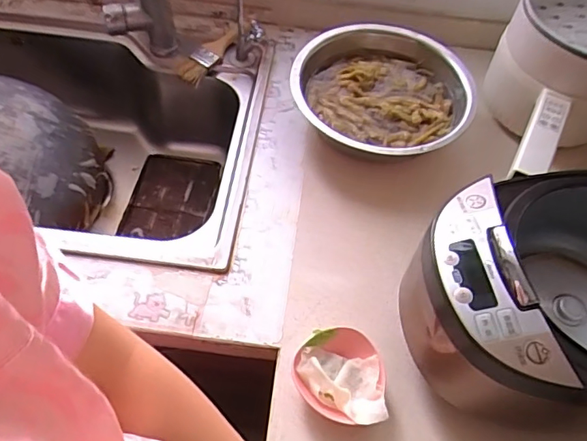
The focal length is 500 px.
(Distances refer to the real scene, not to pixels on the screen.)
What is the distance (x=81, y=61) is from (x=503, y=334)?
0.806 meters

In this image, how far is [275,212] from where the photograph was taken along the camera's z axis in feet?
2.141

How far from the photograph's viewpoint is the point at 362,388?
51.9cm

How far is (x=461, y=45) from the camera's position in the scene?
36.08 inches

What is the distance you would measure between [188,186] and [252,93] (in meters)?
0.211

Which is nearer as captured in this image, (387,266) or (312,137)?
(387,266)

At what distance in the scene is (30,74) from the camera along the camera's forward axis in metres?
0.914

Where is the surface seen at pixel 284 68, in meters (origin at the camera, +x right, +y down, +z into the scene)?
(-0.015, -0.238, 0.780)

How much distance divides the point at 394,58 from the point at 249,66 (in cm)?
23.1

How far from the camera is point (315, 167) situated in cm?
70.4

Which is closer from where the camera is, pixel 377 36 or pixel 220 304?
pixel 220 304

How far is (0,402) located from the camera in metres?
0.213

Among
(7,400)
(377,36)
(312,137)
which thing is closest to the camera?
(7,400)

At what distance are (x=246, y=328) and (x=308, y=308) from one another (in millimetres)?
75

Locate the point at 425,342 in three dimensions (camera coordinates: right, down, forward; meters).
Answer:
(0.133, 0.123, 0.502)

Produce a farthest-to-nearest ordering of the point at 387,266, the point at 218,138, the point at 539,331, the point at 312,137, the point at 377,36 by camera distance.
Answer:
the point at 218,138 → the point at 377,36 → the point at 312,137 → the point at 387,266 → the point at 539,331

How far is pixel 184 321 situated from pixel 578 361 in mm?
392

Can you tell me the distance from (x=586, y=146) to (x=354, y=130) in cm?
35.9

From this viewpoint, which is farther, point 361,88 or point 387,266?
point 361,88

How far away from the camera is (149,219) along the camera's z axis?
85.5cm

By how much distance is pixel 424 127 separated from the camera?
0.698m

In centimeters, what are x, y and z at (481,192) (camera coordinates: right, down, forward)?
(17.6, -2.6, 46.7)

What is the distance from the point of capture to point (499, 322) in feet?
1.312
